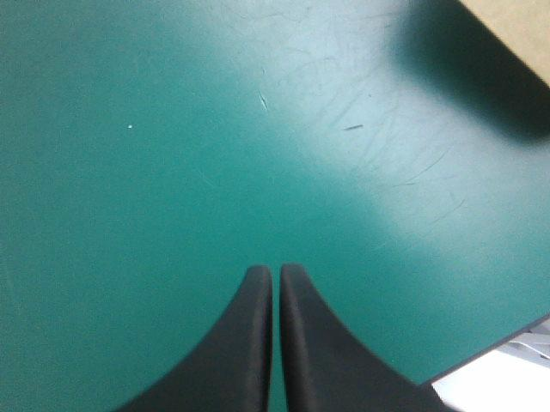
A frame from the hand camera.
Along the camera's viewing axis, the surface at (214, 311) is 9.3 inches out.
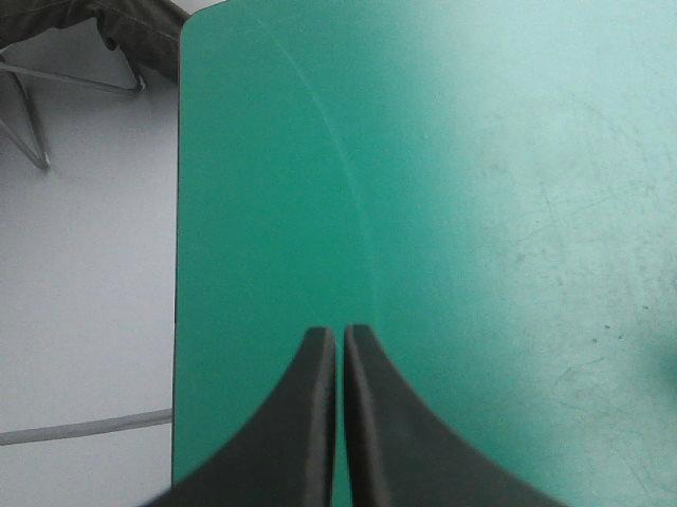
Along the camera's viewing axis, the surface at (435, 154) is 18.7 inches out.
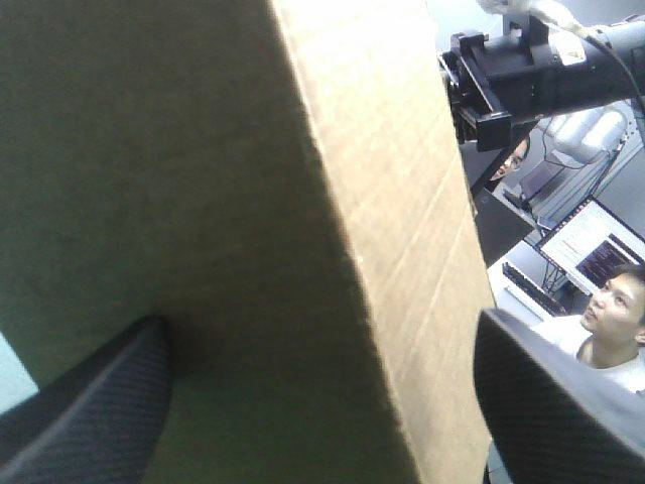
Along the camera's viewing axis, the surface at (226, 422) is 4.7 inches out.
